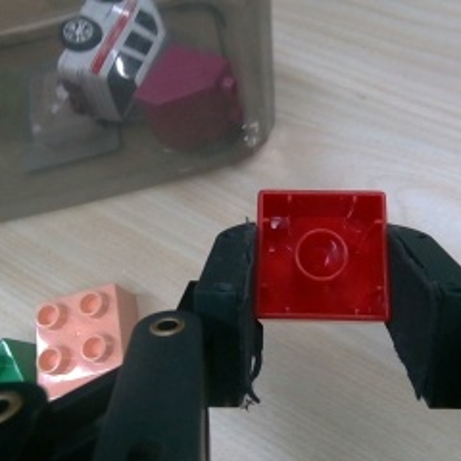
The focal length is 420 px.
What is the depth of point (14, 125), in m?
0.216
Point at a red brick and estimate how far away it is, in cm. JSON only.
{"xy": [321, 254], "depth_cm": 10.0}
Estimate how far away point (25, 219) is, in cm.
19.5
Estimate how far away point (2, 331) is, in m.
0.175
